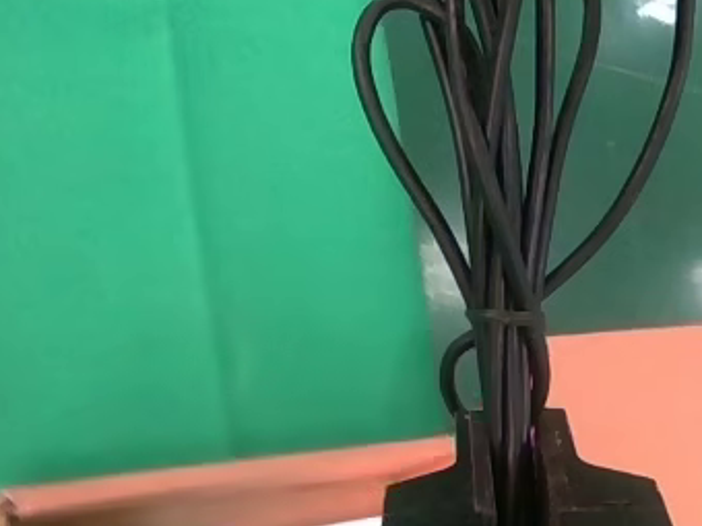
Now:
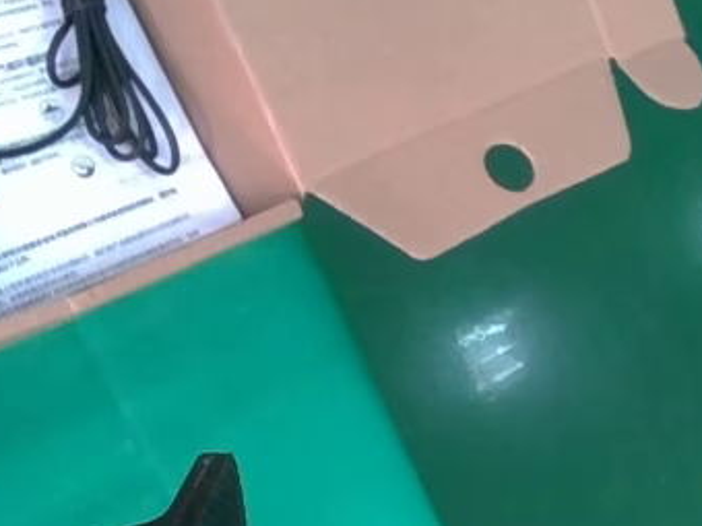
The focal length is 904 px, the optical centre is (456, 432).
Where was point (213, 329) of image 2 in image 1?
out of view
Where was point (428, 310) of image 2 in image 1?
out of view
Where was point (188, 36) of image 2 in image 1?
out of view
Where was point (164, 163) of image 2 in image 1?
out of view
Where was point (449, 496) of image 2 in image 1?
out of view
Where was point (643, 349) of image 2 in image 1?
out of view
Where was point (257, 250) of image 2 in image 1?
out of view
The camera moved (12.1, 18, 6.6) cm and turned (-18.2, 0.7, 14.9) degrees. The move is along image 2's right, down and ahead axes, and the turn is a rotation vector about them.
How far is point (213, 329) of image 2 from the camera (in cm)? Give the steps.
Same point in image 1: out of view, so can't triangulate
Estimated depth ≈ 37.6 cm
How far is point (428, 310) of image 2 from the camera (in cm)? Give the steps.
Same point in image 1: out of view, so can't triangulate
Estimated depth ≈ 44.0 cm
